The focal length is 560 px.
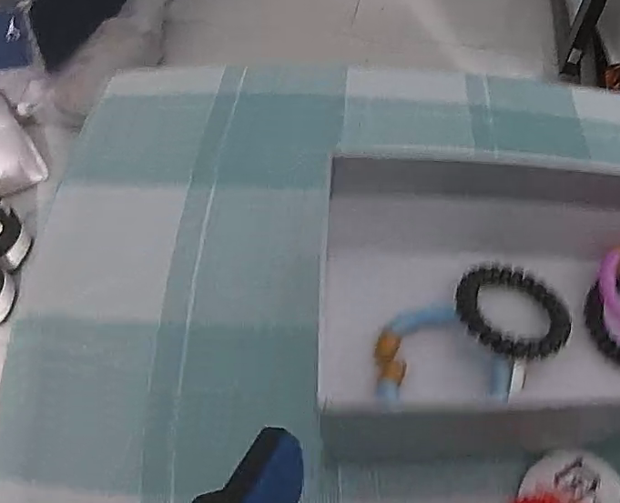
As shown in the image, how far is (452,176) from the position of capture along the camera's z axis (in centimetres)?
20.7

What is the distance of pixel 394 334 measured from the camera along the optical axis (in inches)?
8.53

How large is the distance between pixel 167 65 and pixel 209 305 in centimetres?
94.8

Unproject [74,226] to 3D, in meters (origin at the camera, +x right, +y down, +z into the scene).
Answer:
(-0.118, -0.014, 0.261)

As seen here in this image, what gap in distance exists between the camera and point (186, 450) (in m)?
0.199

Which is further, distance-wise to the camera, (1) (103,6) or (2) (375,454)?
(1) (103,6)

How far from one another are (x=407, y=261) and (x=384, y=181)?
4.7cm

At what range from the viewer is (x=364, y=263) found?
24.4cm

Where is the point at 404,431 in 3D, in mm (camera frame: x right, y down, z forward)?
(27, 53, 159)

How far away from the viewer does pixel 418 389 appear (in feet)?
0.685

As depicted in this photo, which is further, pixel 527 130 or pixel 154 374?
pixel 527 130

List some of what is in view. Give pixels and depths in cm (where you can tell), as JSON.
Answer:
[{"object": "light blue bracelet", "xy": [402, 348]}, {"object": "black bead bracelet", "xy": [511, 309]}, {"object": "small table", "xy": [154, 317], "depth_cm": 23.2}]

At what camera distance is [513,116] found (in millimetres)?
307

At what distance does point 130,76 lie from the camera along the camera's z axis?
0.329m

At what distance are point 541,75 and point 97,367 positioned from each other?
1093 millimetres

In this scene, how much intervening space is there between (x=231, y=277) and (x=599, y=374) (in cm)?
16.3

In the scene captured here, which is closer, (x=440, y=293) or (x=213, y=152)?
(x=440, y=293)

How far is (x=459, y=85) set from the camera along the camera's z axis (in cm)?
32.2
